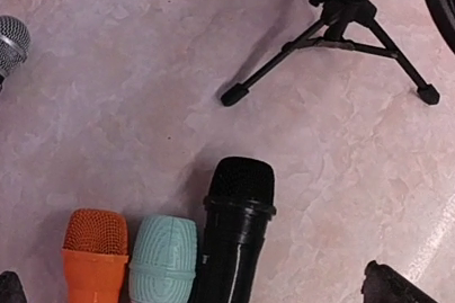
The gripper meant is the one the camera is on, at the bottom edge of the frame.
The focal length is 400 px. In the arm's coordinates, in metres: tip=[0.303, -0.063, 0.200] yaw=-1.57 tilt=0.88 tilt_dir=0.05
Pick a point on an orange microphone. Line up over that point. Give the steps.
Orange microphone: at (95, 252)
Spot straight below the gripper: (210, 279)
Gap right in the picture ≈ -0.073 m
Gap up in the picture ≈ 0.017 m
Picture right, in the arm's axes = (cos(yaw), sin(yaw)) = (cos(-1.57), sin(-1.57)) = (0.001, -1.000)
Picture up, in the arm's axes = (-sin(yaw), cos(yaw)) = (1.000, 0.001)
Move = gap right · picture right + gap up · picture up = -0.073 · (0.001, -1.000) + 0.017 · (1.000, 0.001) = (0.017, 0.073) m
New position = tip + move = (0.303, -0.063) + (0.017, 0.073) = (0.320, 0.010) m
Length of the move = √(0.017² + 0.073²) = 0.075 m
Lined up before moving (within 0.02 m)? 0.075 ≥ 0.02, so no
